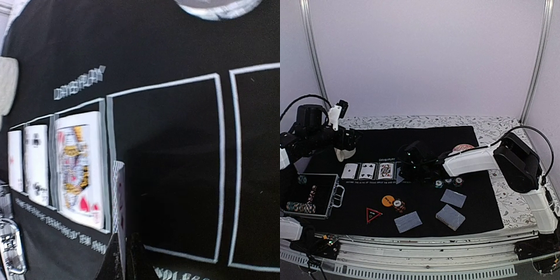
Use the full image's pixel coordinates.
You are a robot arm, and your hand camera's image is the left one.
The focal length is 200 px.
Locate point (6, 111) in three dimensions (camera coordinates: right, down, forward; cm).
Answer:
(-21.0, -4.6, 26.4)

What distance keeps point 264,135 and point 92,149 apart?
0.108m

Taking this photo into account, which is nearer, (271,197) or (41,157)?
(271,197)

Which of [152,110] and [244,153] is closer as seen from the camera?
[244,153]

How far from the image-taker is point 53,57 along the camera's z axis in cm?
18.6

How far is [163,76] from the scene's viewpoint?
0.350 feet

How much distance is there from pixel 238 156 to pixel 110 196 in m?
0.084

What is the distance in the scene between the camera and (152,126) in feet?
0.362

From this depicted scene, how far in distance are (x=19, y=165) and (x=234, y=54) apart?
270 mm

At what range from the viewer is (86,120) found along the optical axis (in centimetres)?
14.2

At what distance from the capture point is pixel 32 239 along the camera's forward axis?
21.9 centimetres

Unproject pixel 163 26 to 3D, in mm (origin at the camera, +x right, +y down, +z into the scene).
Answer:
(15, -68, 106)

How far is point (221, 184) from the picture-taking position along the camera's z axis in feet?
0.284

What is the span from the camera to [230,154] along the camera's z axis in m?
0.085

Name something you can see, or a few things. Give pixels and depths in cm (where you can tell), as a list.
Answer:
- queen (78, 174): 14.4 cm
- card (120, 204)

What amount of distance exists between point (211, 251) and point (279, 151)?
0.192 feet

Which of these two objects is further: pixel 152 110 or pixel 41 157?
pixel 41 157

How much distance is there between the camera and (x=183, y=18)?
9.8 cm
